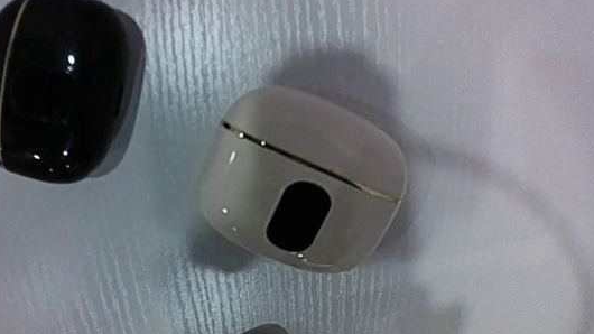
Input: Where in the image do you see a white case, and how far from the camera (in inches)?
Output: (303, 179), 4 inches
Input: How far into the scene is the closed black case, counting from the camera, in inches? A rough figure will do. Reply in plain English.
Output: The closed black case is at a depth of 3 inches.
